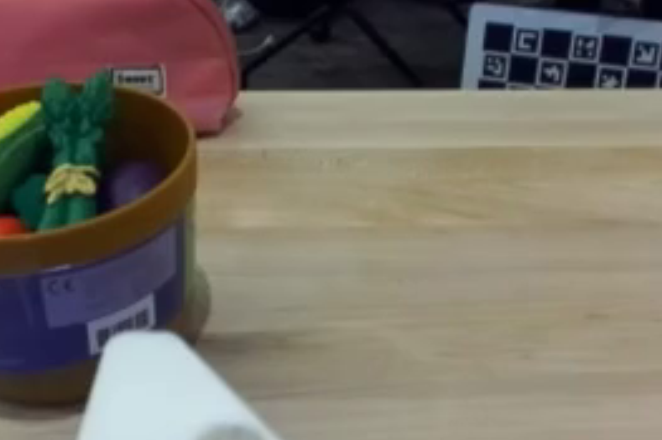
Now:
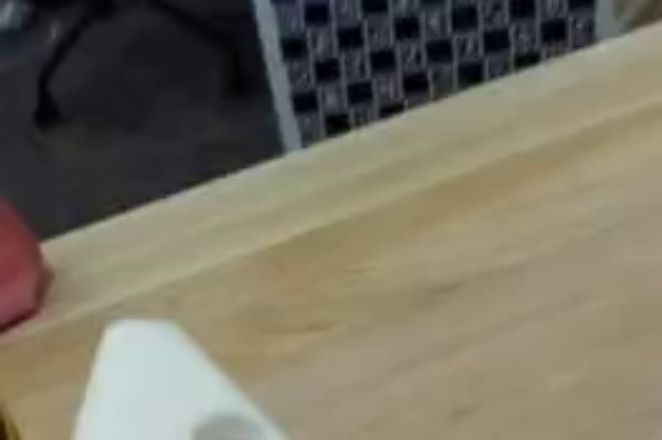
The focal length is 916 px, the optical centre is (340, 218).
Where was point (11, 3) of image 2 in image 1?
[240, 4]
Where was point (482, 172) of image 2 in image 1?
out of view
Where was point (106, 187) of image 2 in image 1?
hidden
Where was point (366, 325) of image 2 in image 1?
[520, 227]
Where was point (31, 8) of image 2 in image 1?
[255, 14]
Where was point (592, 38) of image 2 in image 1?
out of view
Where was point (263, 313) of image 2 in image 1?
[424, 192]
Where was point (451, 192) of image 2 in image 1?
[637, 156]
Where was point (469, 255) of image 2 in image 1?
[640, 205]
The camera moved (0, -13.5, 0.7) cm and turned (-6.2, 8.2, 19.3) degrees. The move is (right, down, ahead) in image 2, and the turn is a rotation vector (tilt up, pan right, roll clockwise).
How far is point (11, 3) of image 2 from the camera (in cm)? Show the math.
Same point in image 1: (240, 4)
Lens distortion: small
With the camera's turn undone = (240, 4) rotated by (6.2, -8.2, -19.3) degrees = (14, -39)
Disparity in y = -39 − 3 = -42 px
Pixels from centre = -39 − 218 = -257 px
Depth = (focal length × move down − pixels from centre × move ahead) ÷ disparity = (916 × (-13.5) − (-257) × 0.7) ÷ (-42) = (-12366 − (-179.9)) ÷ (-42) = -12186.1 ÷ (-42) = 290.1 cm
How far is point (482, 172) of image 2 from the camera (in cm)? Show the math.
Same point in image 1: out of view, so can't triangulate
Depth ≈ 60.6 cm
